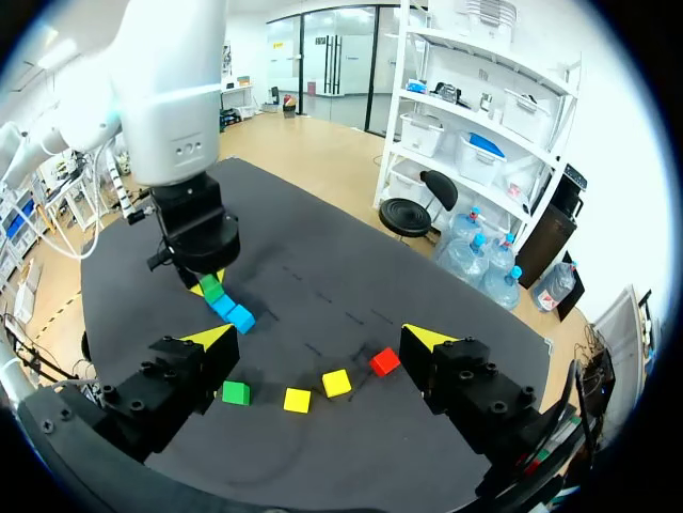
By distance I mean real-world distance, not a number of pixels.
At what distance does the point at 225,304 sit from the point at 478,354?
1.138 ft

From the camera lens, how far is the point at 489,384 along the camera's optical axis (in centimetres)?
4.8

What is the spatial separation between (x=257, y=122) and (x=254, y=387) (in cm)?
412.4

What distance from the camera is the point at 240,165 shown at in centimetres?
71.4

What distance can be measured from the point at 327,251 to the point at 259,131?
10.884ft

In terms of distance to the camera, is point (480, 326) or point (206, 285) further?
point (480, 326)

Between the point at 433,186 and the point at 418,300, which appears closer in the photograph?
the point at 418,300

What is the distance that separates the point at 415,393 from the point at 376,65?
3.566 m

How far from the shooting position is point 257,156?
2.413 meters

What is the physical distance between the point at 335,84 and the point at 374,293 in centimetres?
375.7

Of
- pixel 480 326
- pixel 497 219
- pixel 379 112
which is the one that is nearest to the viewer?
pixel 480 326

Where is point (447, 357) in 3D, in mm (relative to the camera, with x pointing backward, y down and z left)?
(-64, 38, -42)

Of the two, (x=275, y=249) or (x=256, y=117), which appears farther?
(x=256, y=117)

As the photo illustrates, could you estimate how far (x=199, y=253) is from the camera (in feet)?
0.596

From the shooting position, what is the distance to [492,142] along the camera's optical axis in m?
1.176

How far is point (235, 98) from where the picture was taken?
10.799 feet

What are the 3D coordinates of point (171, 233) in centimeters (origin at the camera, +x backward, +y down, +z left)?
(-18.5, -1.5, 15.3)

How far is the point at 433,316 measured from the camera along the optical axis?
36.1cm

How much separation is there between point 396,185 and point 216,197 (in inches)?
60.81

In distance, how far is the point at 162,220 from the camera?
6.96 inches

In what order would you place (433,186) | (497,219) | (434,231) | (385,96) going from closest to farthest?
1. (433,186)
2. (497,219)
3. (434,231)
4. (385,96)

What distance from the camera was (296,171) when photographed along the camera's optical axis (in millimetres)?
2184

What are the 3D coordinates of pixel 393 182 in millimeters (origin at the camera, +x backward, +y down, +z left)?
(-1577, -494, -494)
